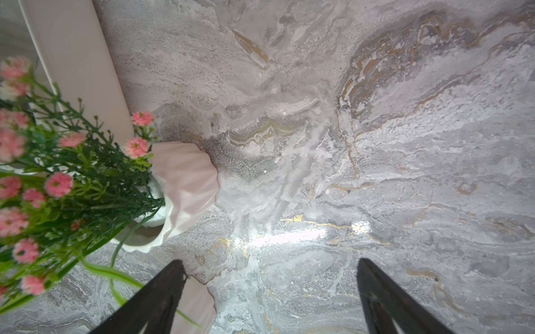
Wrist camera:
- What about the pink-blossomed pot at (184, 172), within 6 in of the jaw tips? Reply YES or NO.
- YES
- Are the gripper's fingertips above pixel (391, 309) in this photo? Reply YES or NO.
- YES
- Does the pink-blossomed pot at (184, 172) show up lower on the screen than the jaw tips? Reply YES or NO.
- NO
